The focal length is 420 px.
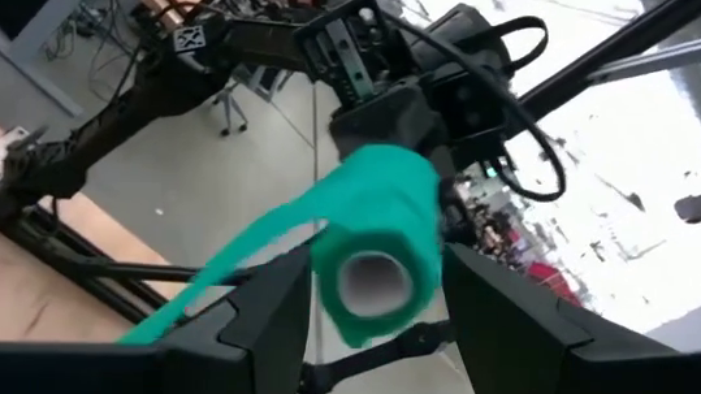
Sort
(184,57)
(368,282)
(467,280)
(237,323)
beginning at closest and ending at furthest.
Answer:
(237,323)
(467,280)
(368,282)
(184,57)

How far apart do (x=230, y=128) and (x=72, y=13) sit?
1787 mm

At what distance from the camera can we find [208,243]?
2.401 metres

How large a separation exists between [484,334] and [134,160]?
2520 millimetres

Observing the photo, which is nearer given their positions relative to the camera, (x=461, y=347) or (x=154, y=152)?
(x=461, y=347)

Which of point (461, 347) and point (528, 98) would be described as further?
point (528, 98)

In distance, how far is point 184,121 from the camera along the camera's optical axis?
2.992 m

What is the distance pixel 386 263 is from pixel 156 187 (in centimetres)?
241.5

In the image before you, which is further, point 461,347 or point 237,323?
point 461,347

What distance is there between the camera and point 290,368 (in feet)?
0.264

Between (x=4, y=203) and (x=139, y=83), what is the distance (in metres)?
0.308

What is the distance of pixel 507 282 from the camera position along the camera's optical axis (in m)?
0.081

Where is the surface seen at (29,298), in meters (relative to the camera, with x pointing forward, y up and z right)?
(0.591, -0.148, -0.469)

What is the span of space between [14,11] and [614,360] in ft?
7.924

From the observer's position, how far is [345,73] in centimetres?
25.9

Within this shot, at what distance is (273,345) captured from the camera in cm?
6.6

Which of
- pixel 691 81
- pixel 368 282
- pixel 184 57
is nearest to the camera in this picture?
pixel 368 282

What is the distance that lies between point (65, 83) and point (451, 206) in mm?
2341

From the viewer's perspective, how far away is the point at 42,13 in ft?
5.693

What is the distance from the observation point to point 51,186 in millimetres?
586

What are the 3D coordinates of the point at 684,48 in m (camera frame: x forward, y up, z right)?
(0.493, 0.171, 0.384)

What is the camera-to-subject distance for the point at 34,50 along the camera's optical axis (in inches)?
70.87

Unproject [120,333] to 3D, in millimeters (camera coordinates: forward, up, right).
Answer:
(689, -229, -386)
